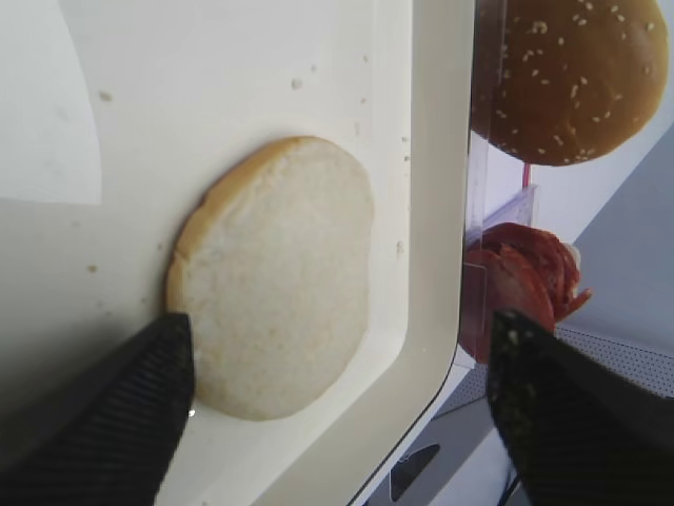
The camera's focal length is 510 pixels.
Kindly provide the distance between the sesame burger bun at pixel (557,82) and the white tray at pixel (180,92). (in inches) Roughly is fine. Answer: 6 inches.
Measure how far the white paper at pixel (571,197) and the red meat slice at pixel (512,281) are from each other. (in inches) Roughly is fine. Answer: 12 inches.
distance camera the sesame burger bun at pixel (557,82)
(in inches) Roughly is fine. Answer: 9 inches.
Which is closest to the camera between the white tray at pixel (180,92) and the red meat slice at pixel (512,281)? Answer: The white tray.
